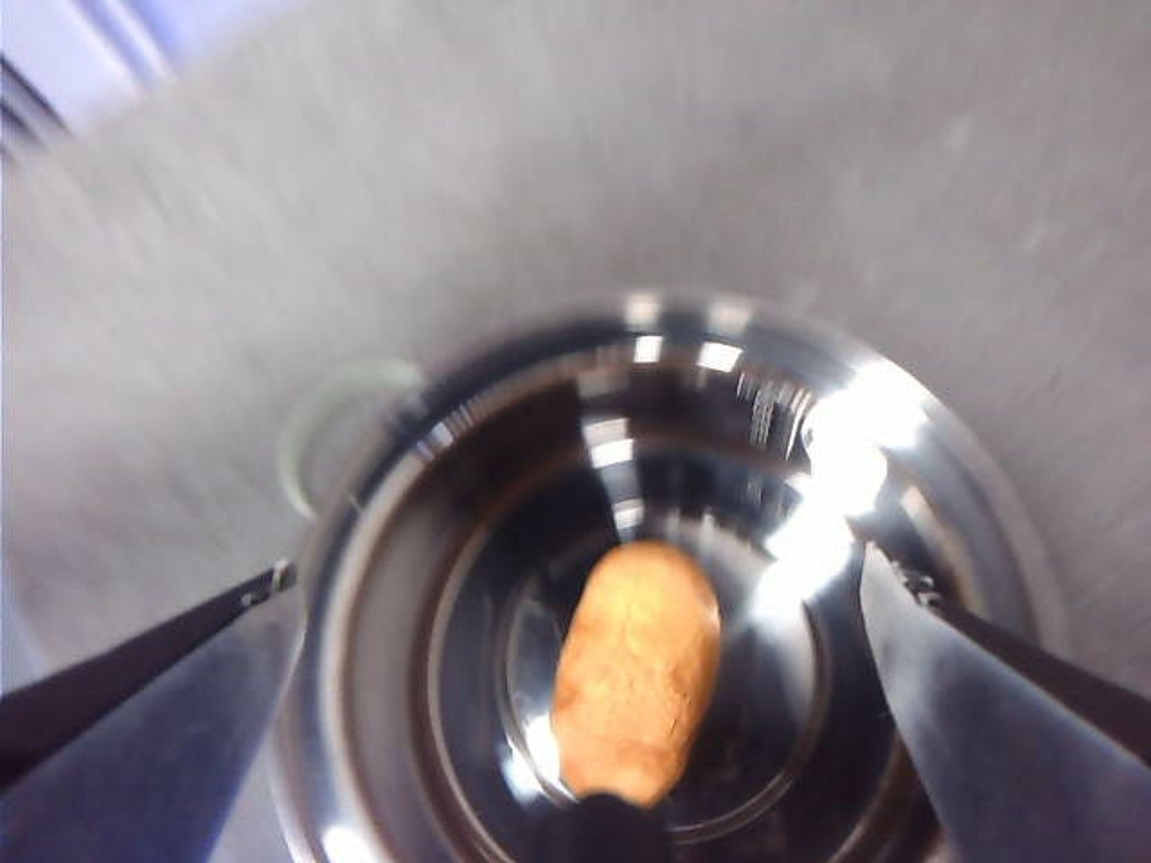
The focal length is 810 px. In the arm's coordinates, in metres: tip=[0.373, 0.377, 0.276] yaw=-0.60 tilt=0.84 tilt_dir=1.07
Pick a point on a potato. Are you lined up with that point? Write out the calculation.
Potato: at (641, 648)
Spot straight below the gripper: (630, 710)
Offset right in the picture ≈ 0.004 m
Offset up in the picture ≈ 0.019 m
Picture right, in the arm's axes = (cos(yaw), sin(yaw)) = (cos(-0.60), sin(-0.60)) = (0.825, -0.565)
Picture up, in the arm's axes = (-sin(yaw), cos(yaw)) = (0.565, 0.825)
Move = offset right × picture right + offset up × picture up = 0.004 × (0.825, -0.565) + 0.019 × (0.565, 0.825) = (0.014, 0.013) m
New position = tip + move = (0.373, 0.377) + (0.014, 0.013) = (0.387, 0.390) m
Length of the move = √(0.014² + 0.013²) = 0.019 m
Lined up (within 0.02 m)? 0.019 < 0.02, so yes
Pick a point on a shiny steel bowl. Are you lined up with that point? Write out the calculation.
Shiny steel bowl: at (738, 435)
Spot straight below the gripper: (630, 710)
Offset right in the picture ≈ 0.044 m
Offset up in the picture ≈ 0.106 m
Picture right, in the arm's axes = (cos(yaw), sin(yaw)) = (cos(-0.60), sin(-0.60)) = (0.825, -0.565)
Picture up, in the arm's axes = (-sin(yaw), cos(yaw)) = (0.565, 0.825)
Move = offset right × picture right + offset up × picture up = 0.044 × (0.825, -0.565) + 0.106 × (0.565, 0.825) = (0.096, 0.063) m
New position = tip + move = (0.373, 0.377) + (0.096, 0.063) = (0.469, 0.440) m
Length of the move = √(0.096² + 0.063²) = 0.115 m
Lined up (within 0.02 m)? 0.115 ≥ 0.02, so no
